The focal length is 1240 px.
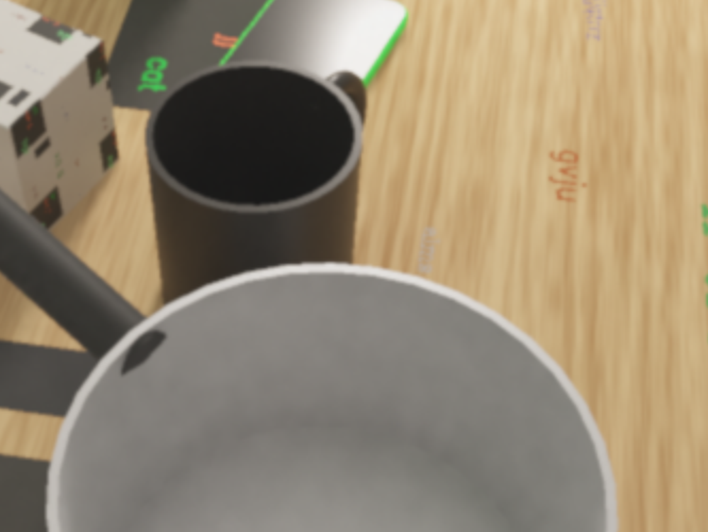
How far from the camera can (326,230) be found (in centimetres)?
46.9

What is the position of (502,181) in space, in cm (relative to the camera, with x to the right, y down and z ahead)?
(7.0, -3.9, 58.9)

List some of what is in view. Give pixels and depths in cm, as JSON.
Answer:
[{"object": "mug", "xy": [254, 162], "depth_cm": 53.7}, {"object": "pot", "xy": [294, 516], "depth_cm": 46.1}]

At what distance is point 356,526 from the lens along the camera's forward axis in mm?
460

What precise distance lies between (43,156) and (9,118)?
1.22 inches

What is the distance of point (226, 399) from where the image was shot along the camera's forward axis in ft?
1.507

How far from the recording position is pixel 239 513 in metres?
0.461

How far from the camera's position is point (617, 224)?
575 millimetres

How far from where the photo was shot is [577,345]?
1.729 ft

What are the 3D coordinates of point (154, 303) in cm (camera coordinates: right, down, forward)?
(-8.6, 1.6, 53.1)

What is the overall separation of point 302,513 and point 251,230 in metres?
0.108

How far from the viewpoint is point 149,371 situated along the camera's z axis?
41.6 centimetres

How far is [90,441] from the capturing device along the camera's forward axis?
39.5 centimetres
